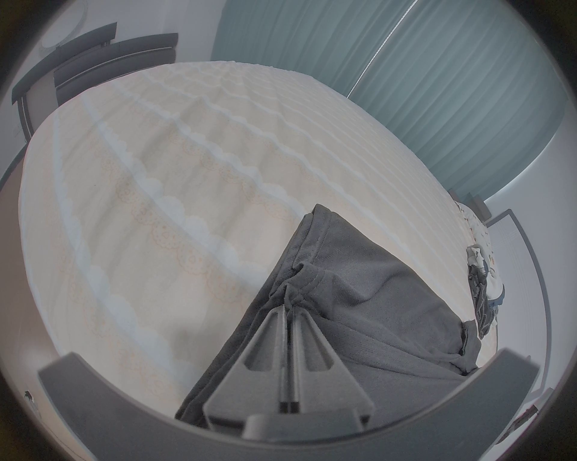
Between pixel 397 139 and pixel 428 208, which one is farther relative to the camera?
pixel 397 139

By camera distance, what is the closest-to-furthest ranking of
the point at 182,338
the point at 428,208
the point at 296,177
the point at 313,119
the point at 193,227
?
the point at 182,338 → the point at 193,227 → the point at 296,177 → the point at 313,119 → the point at 428,208

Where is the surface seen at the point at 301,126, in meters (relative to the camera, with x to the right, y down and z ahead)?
(0.024, -0.191, 0.251)

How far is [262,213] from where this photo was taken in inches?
5.24

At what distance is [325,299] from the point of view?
104 millimetres

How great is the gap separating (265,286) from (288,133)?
22.2 centimetres

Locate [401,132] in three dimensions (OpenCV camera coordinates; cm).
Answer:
(98.5, -85.5, 102.2)

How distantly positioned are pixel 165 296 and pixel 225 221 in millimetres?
68

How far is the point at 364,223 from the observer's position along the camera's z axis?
18.6cm

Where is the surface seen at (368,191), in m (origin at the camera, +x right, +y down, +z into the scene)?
(0.131, -0.064, 0.231)

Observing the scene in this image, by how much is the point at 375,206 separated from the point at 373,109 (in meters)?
1.399

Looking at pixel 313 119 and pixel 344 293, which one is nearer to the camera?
pixel 344 293

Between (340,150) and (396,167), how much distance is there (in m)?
0.259

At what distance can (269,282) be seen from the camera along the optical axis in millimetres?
106

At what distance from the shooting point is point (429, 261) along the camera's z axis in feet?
0.732

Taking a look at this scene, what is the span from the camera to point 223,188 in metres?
0.130

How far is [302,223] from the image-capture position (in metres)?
0.135

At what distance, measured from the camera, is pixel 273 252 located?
12.0cm

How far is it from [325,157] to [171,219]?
21.9 cm

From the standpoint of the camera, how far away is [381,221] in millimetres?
204

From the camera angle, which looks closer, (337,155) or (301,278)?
(301,278)

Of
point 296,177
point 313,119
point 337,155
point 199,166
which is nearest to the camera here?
point 199,166

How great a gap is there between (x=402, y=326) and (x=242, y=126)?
1.029ft
